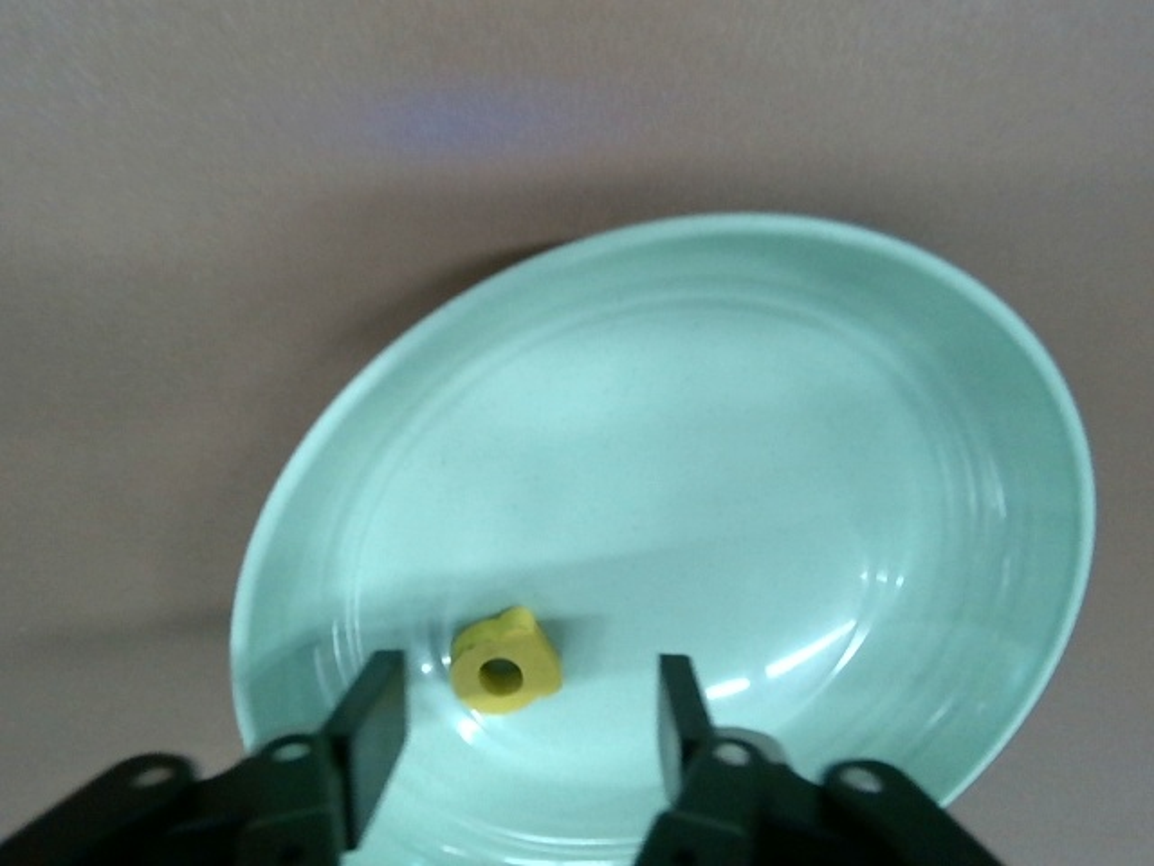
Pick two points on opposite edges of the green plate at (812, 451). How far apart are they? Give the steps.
Actual size ~ 18.3 cm
Edge pixels: (232, 621), (1090, 458)
Size in the image = sqrt((1090 - 232)**2 + (621 - 458)**2) = 873 px
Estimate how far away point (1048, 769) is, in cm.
23.2
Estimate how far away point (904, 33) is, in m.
0.136
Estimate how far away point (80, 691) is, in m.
0.165
